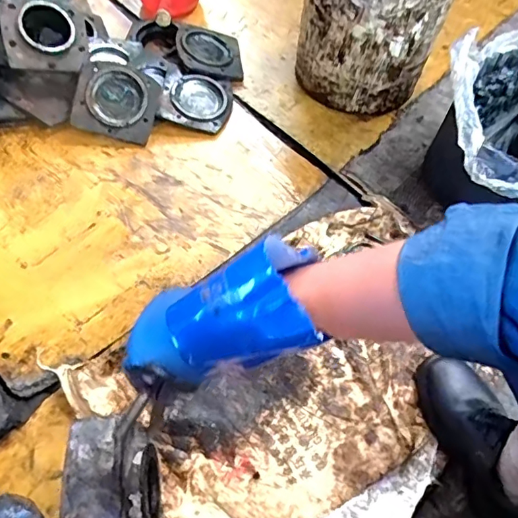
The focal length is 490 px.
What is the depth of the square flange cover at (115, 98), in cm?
98.2
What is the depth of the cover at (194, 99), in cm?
102.2
